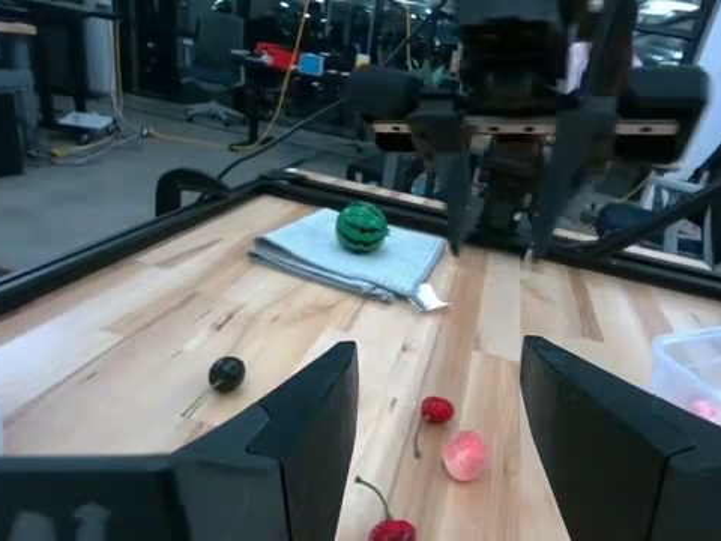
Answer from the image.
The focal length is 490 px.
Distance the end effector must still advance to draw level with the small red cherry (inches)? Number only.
7.6

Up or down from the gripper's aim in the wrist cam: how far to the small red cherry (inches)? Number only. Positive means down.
5.9

